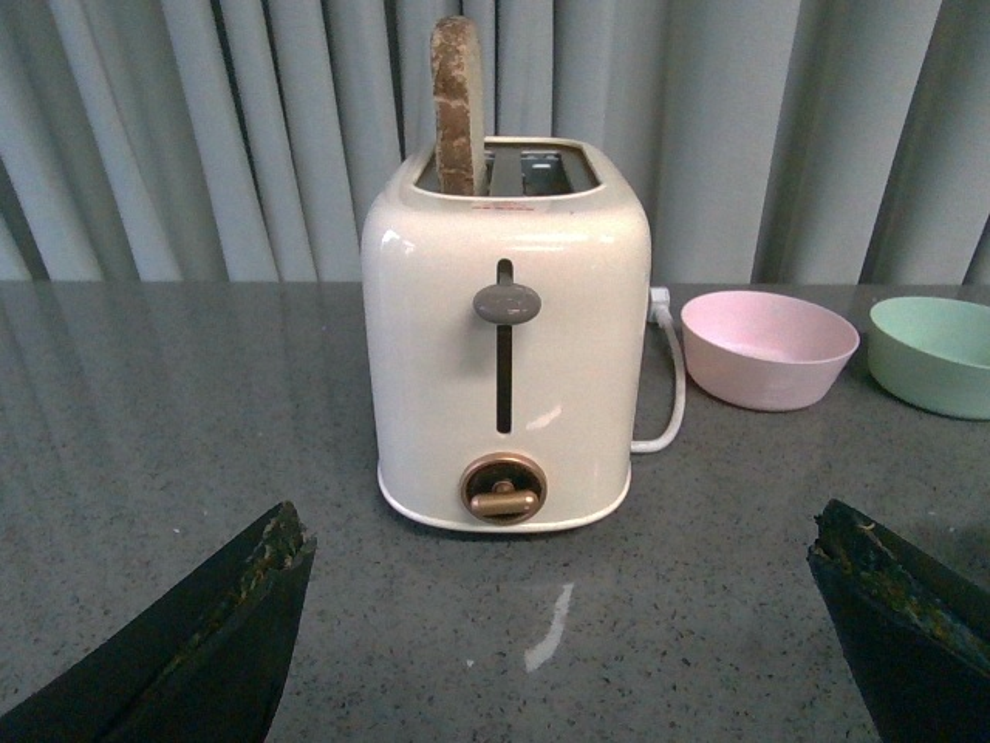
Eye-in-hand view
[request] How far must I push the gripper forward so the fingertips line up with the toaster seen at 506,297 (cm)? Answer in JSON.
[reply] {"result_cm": 12.7}
